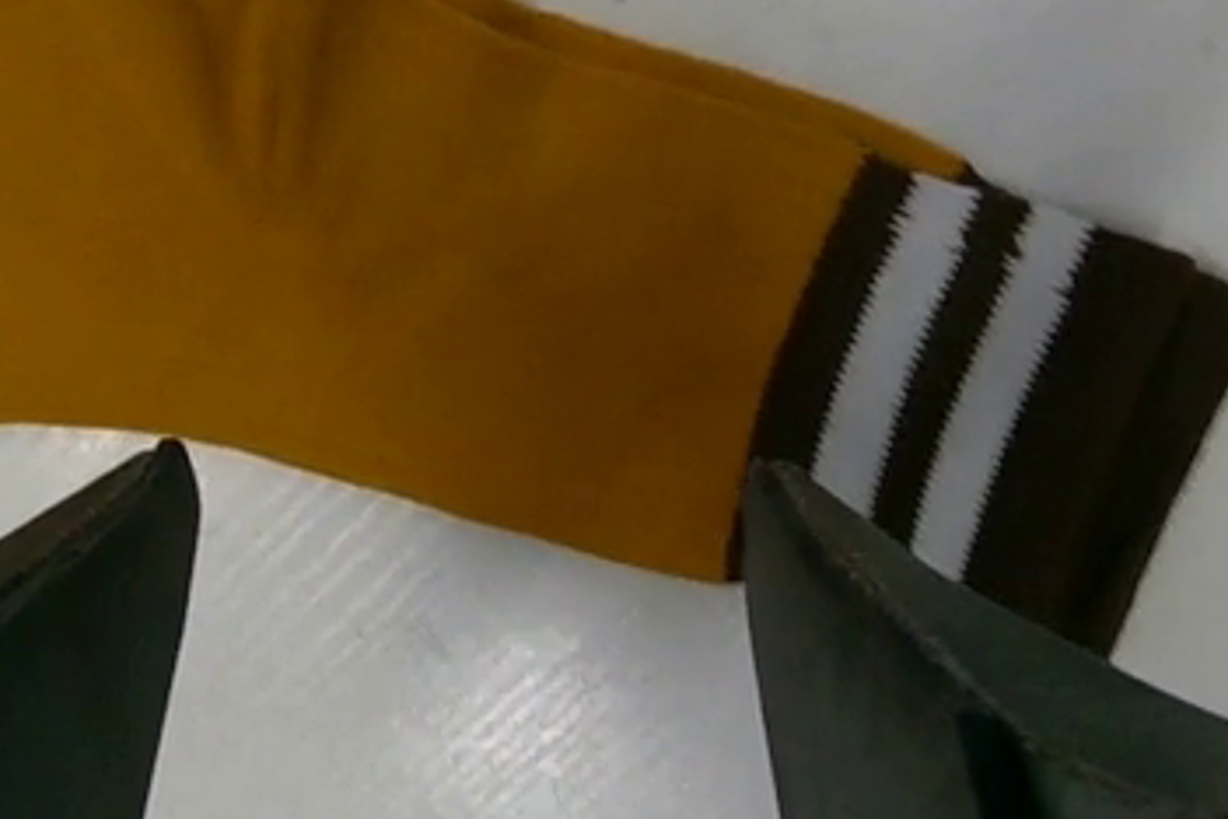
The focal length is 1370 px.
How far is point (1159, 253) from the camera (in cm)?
22.4
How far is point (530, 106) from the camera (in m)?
0.226
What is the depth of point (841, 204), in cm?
22.7
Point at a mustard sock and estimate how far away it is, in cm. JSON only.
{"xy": [218, 183], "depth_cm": 23.4}
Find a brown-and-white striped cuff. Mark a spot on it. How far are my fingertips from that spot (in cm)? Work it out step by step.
Where the fingertips would meet: pixel (465, 487), depth: about 14.9 cm
Brown-and-white striped cuff: pixel (1002, 369), depth: about 23.0 cm
Forward = object depth - fingertip depth = 23.0 - 14.9 = 8.1 cm
Right of the fingertips: about 8.7 cm
Down from the fingertips: about -1.0 cm
Straight-line distance = sqrt(forward^2 + right^2 + down^2) = sqrt(8.1^2 + 8.7^2 + (-1.0)^2) = 11.9 cm
